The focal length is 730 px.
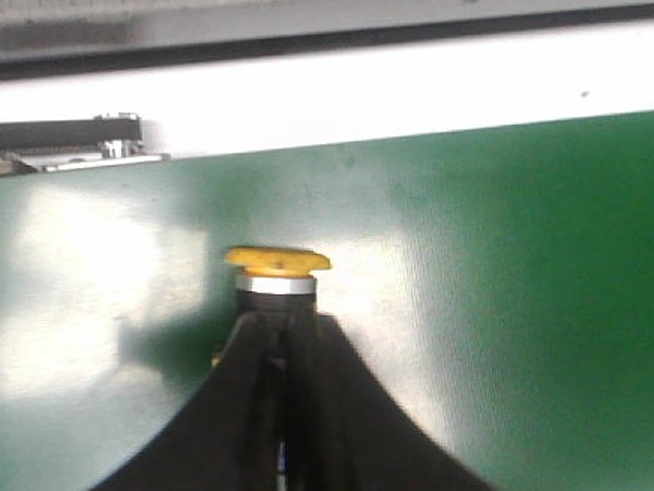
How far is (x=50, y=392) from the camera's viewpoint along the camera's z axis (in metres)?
0.27

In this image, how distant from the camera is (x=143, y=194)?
273 millimetres

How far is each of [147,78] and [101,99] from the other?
0.069 ft

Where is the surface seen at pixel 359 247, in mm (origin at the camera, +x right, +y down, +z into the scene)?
(12, 1, 282)

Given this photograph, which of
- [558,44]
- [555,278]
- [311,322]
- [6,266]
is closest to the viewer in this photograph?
[311,322]

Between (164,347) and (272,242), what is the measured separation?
5.6 centimetres

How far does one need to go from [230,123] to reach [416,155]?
7.8 centimetres

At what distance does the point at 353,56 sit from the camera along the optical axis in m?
0.30

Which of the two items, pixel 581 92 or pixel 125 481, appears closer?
pixel 125 481

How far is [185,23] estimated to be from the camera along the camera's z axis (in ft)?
0.86

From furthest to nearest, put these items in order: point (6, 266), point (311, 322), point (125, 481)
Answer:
point (6, 266) → point (311, 322) → point (125, 481)

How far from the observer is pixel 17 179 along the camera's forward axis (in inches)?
10.58

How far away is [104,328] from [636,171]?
0.697 feet

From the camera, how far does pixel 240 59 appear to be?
0.983 ft

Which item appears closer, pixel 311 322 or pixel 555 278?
pixel 311 322

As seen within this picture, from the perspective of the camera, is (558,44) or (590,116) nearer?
(590,116)

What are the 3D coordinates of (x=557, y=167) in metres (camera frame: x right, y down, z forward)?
(0.089, -0.030, 0.290)

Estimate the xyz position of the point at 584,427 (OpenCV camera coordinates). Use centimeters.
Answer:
(9.7, 6.8, 29.1)

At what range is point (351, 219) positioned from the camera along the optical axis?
28.1 centimetres

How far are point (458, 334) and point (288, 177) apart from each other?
0.09 m

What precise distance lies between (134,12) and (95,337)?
11.9cm

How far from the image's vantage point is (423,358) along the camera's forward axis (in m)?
0.28

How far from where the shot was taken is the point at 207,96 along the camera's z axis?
0.30m
